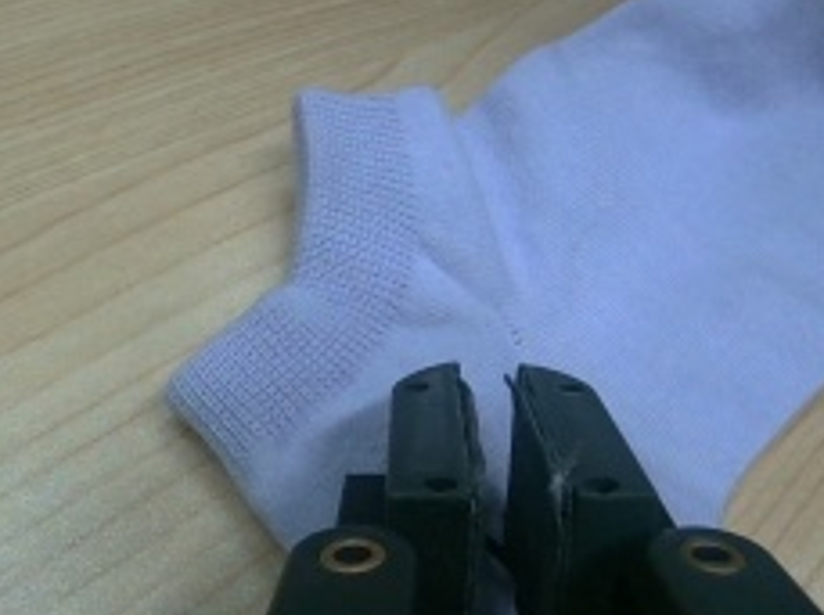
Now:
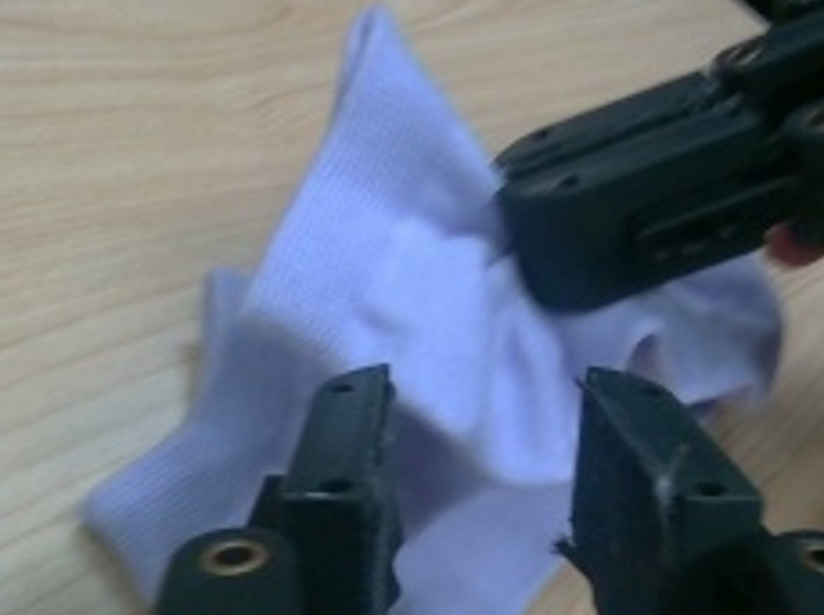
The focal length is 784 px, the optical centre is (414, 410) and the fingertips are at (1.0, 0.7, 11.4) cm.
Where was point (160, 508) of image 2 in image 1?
[251, 386]
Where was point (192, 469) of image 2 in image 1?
[288, 340]
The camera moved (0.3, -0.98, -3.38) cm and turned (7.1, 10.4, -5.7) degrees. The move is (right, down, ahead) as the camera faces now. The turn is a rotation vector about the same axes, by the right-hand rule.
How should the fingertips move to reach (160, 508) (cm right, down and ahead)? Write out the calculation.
Match in image 1: (251, 386)
Lens distortion: small
Without the rotation = (251, 386) rotated by (-7.1, -10.4, 5.7) degrees = (93, 460)
Parallax in x = 93 − 160 = -67 px
Pixels from centre = 93 − 414 = -321 px
Depth = (focal length × move right − pixels from centre × move ahead) / parallax = (784 × 0.3 − (-321) × (-3.38)) / (-67) = (235.2 − 1084.98) / (-67) = -849.78 / (-67) = 12.7 cm
Right of the camera = (x − centre x) × depth / focal length = (160 − 414) × 12.7 / 784 = -4.1 cm
Down from the camera = (y − centre y) × depth / focal length = (508 − 410) × 12.7 / 784 = 1.6 cm
From the fingertips = (right, down, depth) − fingertips = (-4.1, 1.6, 12.7) − (1.0, 0.7, 11.4) = (-5.1, 0.9, 1.3) cm
If I closed now, would that point be between the fingertips? no
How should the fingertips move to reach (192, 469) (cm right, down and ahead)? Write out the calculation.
Match in image 1: (288, 340)
Lens distortion: small
Without the rotation = (288, 340) rotated by (-7.1, -10.4, 5.7) degrees = (140, 416)
Parallax in y = 416 − 469 = -53 px
Pixels from centre = 416 − 410 = 6 px
Depth = (focal length × move down − pixels from centre × move ahead) / parallax = (784 × (-0.98) − 6 × (-3.38)) / (-53) = (-768.32 − (-20.28)) / (-53) = -748.04 / (-53) = 14.1 cm
Right of the camera = (x − centre x) × depth / focal length = (192 − 414) × 14.1 / 784 = -4.0 cm
Down from the camera = (y − centre y) × depth / focal length = (469 − 410) × 14.1 / 784 = 1.1 cm
From the fingertips = (right, down, depth) − fingertips = (-4.0, 1.1, 14.1) − (1.0, 0.7, 11.4) = (-5.0, 0.4, 2.7) cm
If I closed now, would that point be between the fingertips? no
